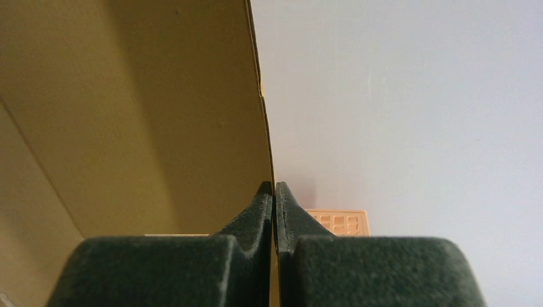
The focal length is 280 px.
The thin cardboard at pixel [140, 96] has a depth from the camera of 17.2 cm.
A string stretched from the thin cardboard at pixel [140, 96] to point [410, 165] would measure 42.2 cm.
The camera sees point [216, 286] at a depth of 3.1 cm.
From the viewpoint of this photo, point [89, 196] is 21.2 cm away.
